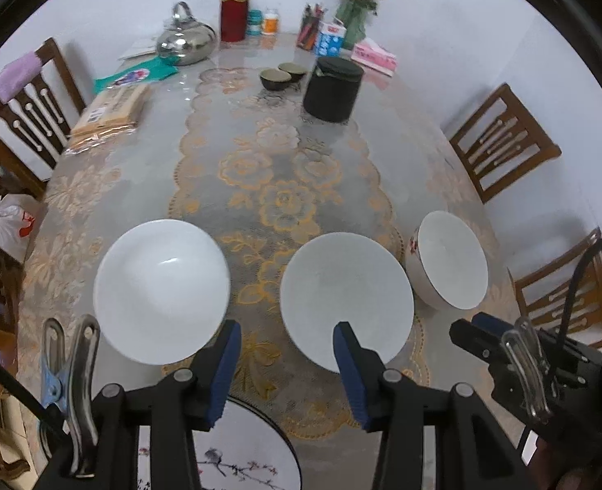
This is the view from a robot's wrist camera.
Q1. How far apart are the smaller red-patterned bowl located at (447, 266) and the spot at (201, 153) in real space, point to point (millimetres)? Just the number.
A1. 374

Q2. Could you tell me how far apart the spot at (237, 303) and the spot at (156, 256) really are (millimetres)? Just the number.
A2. 96

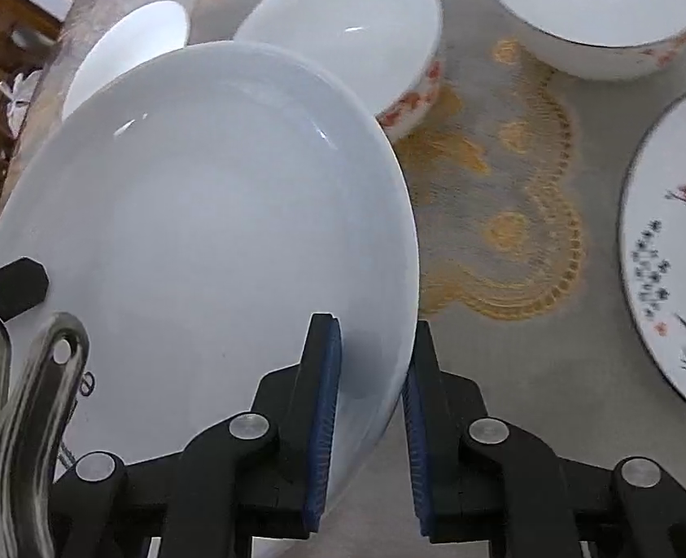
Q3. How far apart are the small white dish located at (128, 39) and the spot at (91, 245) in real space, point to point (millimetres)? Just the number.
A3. 252

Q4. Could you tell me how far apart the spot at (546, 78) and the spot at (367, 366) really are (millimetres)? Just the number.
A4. 217

